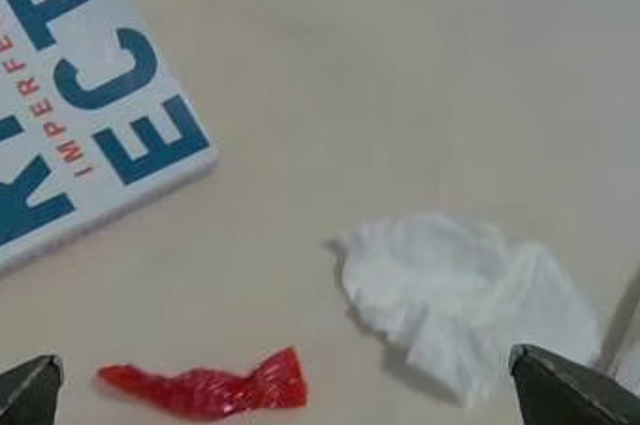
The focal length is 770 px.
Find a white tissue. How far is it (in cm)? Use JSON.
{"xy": [435, 281], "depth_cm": 27.1}
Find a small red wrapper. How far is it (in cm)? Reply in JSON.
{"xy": [206, 393], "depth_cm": 24.0}
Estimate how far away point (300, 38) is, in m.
0.34
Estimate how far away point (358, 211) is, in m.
0.28
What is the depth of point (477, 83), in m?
0.33
